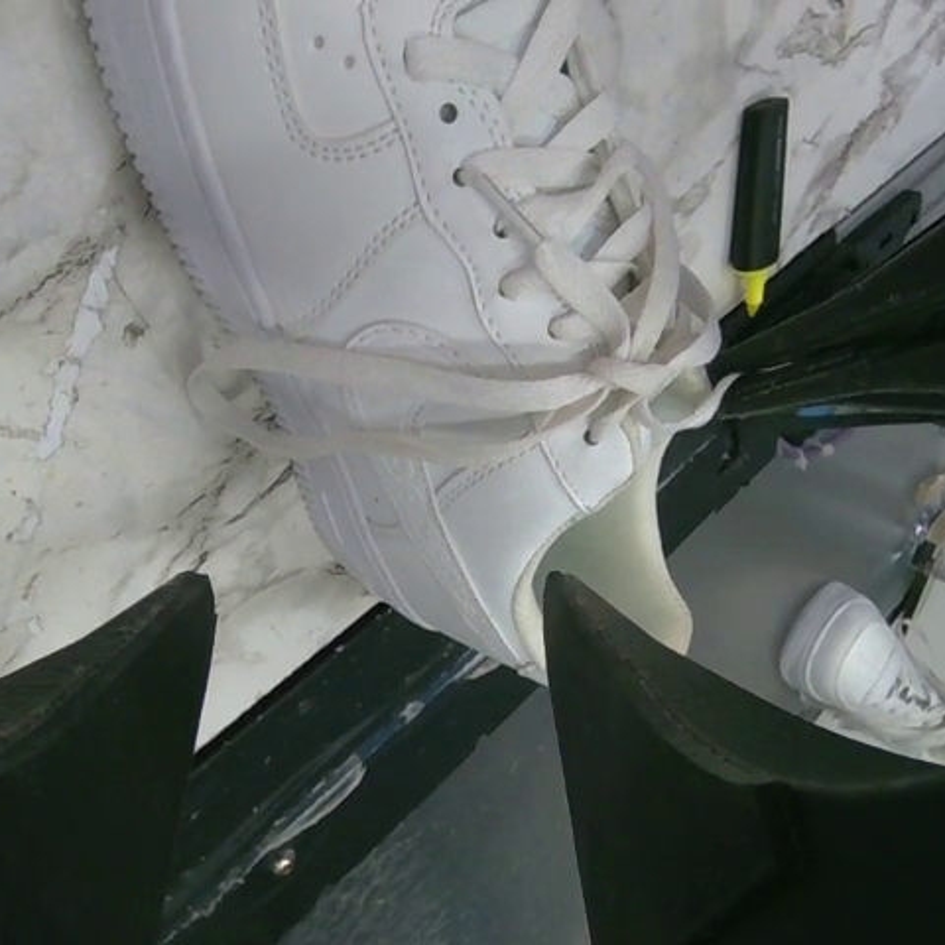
Query: How far forward of the tool tip is the shoe at (412, 207), along the tool axis? Use inches. Reply in plain English.
Result: 3.2 inches or so.
Query: How far does the hand have to reach forward to get level with the marker? Use inches. Reply in plain English.
Result: Around 10.5 inches forward.
Query: Looking down from my wrist, is the marker off to my left? Reply YES or NO.
Result: NO
